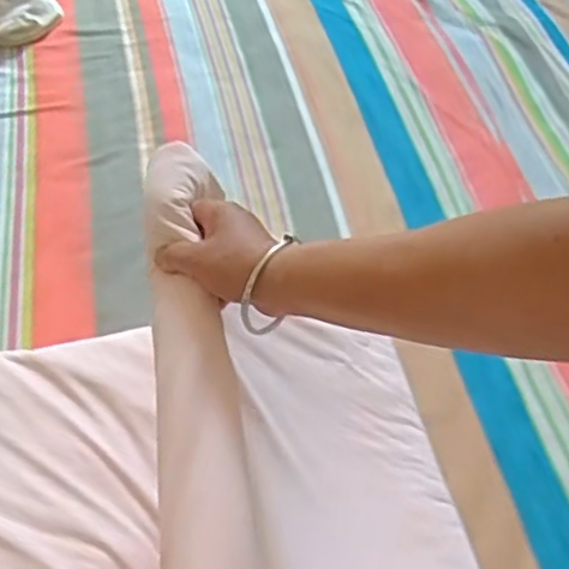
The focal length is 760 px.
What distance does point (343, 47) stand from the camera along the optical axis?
1.258 meters

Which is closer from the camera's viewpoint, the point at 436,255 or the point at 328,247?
the point at 436,255

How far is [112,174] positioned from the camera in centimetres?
106.7

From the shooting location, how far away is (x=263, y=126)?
1.144 metres

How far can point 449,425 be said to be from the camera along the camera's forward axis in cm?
80.8

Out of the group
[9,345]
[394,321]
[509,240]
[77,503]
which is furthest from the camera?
[9,345]

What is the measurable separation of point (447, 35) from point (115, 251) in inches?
26.20

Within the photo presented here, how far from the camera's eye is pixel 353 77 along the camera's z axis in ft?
3.991

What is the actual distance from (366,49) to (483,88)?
0.681ft

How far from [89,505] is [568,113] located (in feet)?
2.831

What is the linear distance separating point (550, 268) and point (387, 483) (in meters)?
0.367

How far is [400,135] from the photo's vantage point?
1.139 m

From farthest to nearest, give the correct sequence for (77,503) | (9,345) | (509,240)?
(9,345), (77,503), (509,240)

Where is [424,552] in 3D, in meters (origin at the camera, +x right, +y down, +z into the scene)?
(0.116, 0.223, 0.689)

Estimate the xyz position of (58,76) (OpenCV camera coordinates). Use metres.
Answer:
(-0.370, -0.340, 1.195)

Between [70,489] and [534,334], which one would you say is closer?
[534,334]

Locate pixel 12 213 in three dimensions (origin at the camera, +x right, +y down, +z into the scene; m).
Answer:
(-0.375, -0.099, 1.026)

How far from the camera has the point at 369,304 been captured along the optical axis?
46.9cm

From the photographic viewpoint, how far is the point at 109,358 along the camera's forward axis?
843mm

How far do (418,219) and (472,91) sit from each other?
0.263 meters

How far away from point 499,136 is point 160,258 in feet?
2.379

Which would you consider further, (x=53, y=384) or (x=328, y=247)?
(x=53, y=384)

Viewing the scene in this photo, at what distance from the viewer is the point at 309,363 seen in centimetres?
70.0
